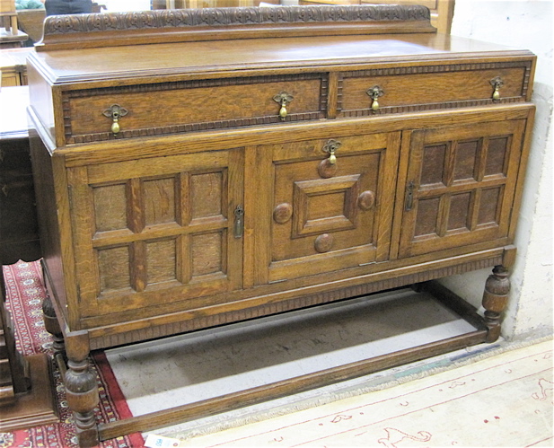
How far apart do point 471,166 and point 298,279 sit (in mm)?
626

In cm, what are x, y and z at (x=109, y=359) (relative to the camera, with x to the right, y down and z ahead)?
(-54, 44, 215)

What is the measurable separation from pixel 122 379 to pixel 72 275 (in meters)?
0.61

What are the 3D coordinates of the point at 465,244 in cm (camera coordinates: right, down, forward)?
(58, 6, 206)

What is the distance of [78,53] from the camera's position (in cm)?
172

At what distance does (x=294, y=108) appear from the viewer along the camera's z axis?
5.49 feet

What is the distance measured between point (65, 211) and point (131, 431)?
2.22 ft

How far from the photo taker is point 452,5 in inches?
104

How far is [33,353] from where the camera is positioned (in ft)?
7.11

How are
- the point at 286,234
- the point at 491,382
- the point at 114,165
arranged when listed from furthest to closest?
the point at 491,382 → the point at 286,234 → the point at 114,165

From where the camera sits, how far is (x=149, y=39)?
187 cm

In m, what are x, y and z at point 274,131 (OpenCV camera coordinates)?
(-0.01, -0.23, 1.64)

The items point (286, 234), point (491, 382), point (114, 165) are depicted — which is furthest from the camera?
point (491, 382)

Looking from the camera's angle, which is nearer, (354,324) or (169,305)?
(169,305)

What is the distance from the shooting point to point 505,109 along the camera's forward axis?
6.37 ft

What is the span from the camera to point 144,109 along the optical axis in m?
1.51

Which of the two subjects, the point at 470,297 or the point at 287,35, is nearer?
the point at 287,35

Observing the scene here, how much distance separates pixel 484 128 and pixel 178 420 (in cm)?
121

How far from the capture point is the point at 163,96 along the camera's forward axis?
1.52 m

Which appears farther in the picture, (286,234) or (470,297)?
(470,297)

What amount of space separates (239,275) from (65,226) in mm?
468

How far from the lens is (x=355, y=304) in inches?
98.6

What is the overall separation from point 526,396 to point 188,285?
1.10 metres
